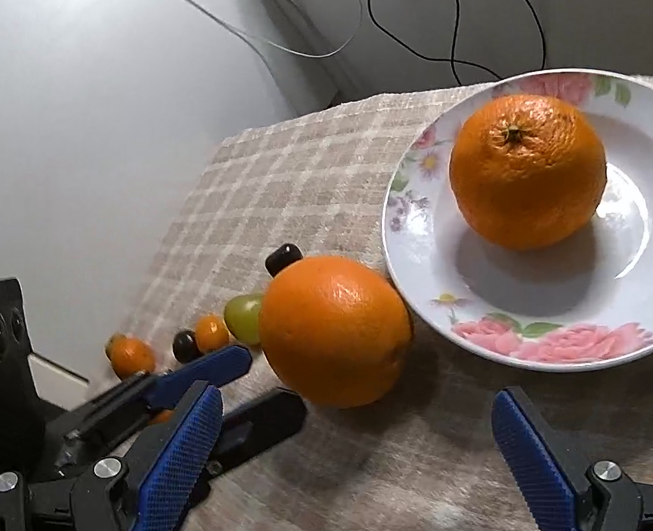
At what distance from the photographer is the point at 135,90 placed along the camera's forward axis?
16.26 inches

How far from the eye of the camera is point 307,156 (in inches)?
13.41

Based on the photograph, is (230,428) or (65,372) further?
(65,372)

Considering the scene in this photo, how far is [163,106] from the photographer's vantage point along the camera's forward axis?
0.45 metres

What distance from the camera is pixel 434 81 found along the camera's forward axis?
0.56 meters

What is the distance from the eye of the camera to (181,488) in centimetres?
7.8

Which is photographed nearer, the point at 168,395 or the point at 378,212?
the point at 168,395

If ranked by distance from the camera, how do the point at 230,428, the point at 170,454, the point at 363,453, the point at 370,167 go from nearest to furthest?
the point at 170,454, the point at 230,428, the point at 363,453, the point at 370,167

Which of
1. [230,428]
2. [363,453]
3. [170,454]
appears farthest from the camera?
[363,453]

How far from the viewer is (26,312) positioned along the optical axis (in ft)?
1.09

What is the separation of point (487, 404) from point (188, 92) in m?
0.50

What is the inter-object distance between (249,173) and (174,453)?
1.108 feet

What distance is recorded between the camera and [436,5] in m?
0.44

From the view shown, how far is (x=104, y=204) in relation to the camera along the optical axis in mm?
402

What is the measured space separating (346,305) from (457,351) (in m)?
0.06

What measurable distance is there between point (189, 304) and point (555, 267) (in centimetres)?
27.4

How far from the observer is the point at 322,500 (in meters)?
0.16

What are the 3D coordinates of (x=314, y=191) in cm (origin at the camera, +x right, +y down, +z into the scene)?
(-1.0, -5.8, 30.3)

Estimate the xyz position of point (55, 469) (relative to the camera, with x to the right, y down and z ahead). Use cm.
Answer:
(-11.4, 8.1, 11.7)

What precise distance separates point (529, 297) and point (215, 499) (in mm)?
201

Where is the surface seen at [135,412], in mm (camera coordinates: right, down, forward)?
(-99, 74, 174)

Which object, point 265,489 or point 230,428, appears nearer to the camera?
point 230,428

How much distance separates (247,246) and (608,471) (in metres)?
0.29
